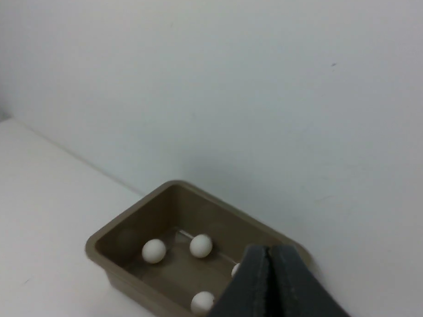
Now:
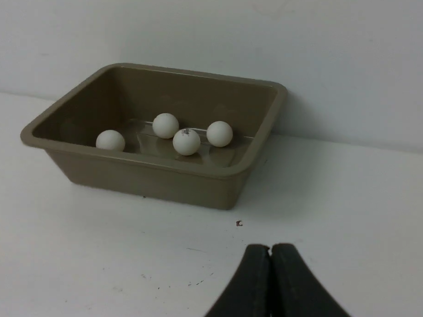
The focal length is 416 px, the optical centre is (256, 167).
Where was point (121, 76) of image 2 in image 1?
[179, 191]
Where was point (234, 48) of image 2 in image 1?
[278, 209]
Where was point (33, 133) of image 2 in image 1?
[96, 245]
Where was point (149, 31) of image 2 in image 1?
[212, 170]
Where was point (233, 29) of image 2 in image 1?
[282, 197]
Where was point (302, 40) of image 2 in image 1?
[336, 227]
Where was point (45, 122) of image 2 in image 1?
[107, 234]
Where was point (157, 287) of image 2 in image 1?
out of view
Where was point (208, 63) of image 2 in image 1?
[253, 210]
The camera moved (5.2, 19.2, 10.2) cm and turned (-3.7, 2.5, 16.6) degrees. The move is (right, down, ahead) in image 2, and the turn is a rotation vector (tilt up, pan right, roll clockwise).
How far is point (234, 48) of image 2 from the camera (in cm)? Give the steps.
In image 1: (278, 209)
Lens distortion: small
Corrected for the turn = (278, 209) rotated by (3.7, -2.5, -16.6) degrees = (267, 177)
Disparity in y = 177 − 48 = 129 px
Pixels from centre = 177 − 167 = 10 px
Depth = (focal length × move down − pixels from centre × move ahead) / disparity = (416 × 19.2 − 10 × 10.2) / 129 = (7987.2 − 102) / 129 = 7885.2 / 129 = 61.1 cm
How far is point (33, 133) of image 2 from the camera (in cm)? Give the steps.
In image 1: (96, 245)
Lens distortion: small
Corrected for the turn = (96, 245) rotated by (3.7, -2.5, -16.6) degrees = (103, 264)
Disparity in y = 264 − 133 = 131 px
Pixels from centre = 264 − 167 = 97 px
Depth = (focal length × move down − pixels from centre × move ahead) / disparity = (416 × 19.2 − 97 × 10.2) / 131 = (7987.2 − 989.4) / 131 = 6997.8 / 131 = 53.4 cm
